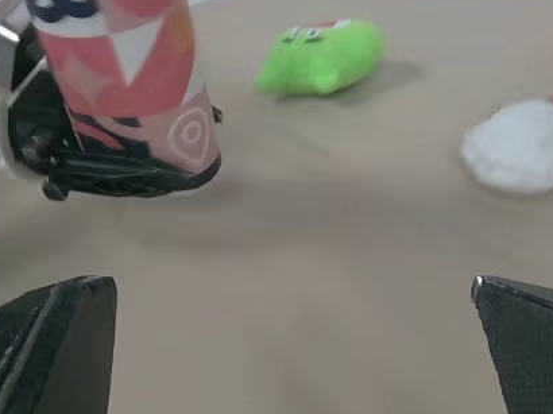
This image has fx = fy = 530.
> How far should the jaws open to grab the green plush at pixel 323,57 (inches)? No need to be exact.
Roughly 2 inches.
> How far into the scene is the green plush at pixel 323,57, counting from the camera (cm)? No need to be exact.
About 43 centimetres from the camera.
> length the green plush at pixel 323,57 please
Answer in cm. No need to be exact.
Probably 11 centimetres.
